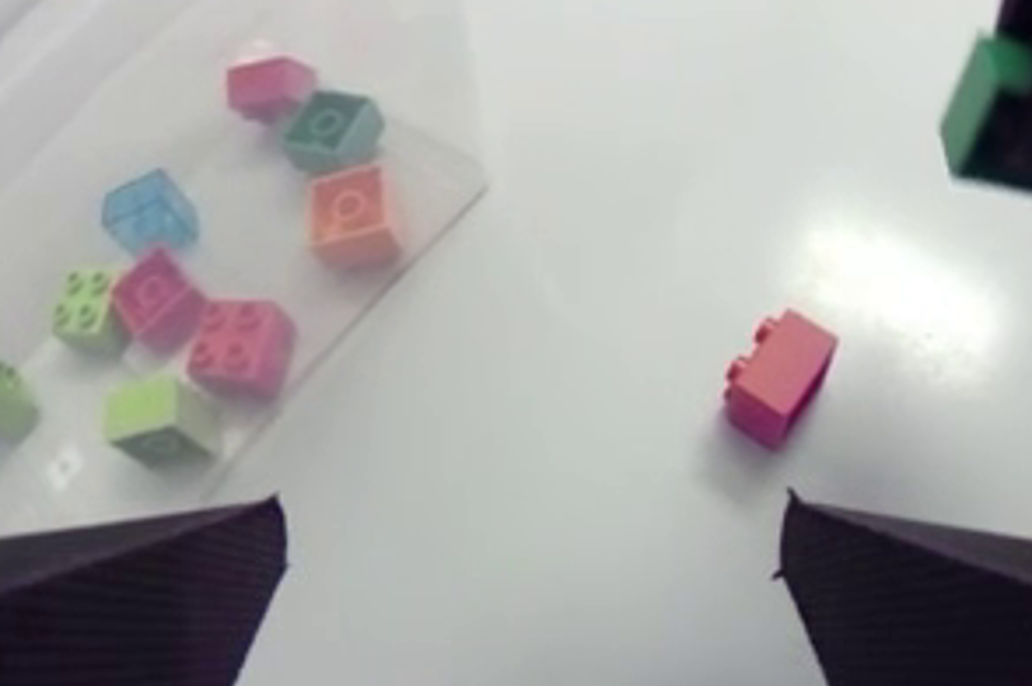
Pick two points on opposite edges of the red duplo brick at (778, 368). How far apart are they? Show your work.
True span ≈ 4.1 cm
Edges: (739, 431), (811, 319)
Span in pixels = sqrt((811 - 739)^2 + (431 - 319)^2) = 133 px
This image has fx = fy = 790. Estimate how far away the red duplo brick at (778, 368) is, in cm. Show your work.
Depth = focal length * true span / span in pixels = 790 * 4.1 / 133 = 24.4 cm
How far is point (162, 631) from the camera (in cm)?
7.2
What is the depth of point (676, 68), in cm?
32.9
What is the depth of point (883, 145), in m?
0.29
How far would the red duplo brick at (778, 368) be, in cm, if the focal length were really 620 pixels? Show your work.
Depth = focal length * true span / span in pixels = 620 * 4.1 / 133 = 19.1 cm
